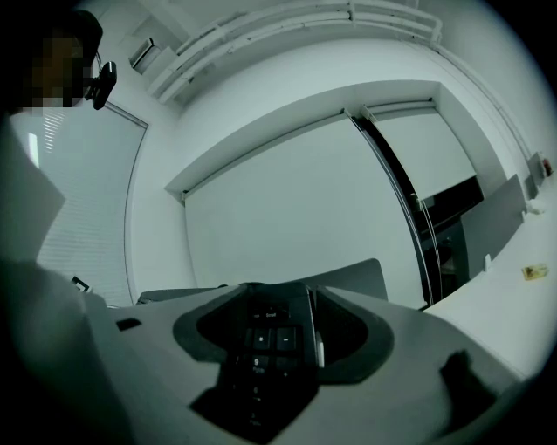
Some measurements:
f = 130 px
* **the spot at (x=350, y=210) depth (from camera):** 52.4 cm
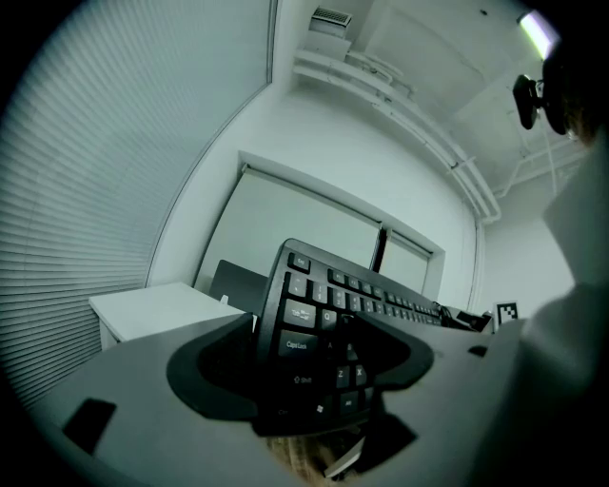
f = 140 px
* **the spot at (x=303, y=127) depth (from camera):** 57.8 cm
